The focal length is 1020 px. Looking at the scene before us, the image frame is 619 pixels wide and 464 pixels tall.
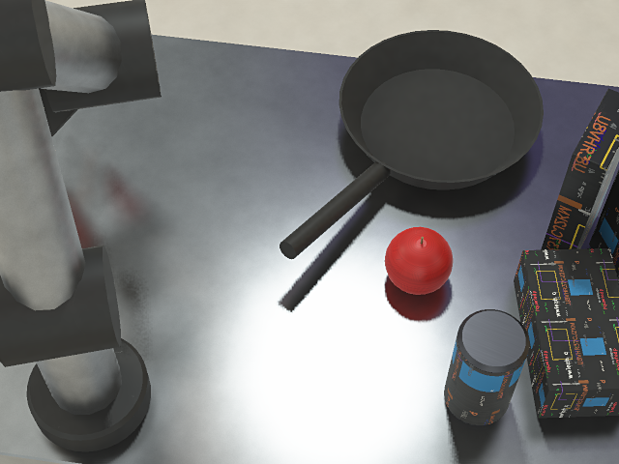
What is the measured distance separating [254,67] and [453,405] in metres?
0.52

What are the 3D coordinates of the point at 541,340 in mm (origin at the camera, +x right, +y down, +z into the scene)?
(227, 106, 989)

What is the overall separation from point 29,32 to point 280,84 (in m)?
0.63

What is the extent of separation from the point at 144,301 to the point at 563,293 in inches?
17.23

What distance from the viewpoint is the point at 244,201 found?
3.816 ft

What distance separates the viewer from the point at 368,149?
47.32 inches

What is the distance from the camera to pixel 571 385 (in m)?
0.96

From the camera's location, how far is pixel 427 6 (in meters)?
2.26

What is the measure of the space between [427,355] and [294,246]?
0.18 m

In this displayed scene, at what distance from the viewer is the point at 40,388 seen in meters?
0.99

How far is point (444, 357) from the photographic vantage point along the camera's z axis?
1.05 meters

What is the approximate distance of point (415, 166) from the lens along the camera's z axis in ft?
3.89

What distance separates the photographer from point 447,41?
49.64 inches

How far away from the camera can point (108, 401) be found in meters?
0.98

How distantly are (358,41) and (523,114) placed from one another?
3.393ft

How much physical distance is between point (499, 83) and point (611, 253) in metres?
0.28

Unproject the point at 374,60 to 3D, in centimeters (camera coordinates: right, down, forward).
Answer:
(8.0, -21.1, 124.7)

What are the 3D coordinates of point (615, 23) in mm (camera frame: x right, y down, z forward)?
(676, -460, 2229)
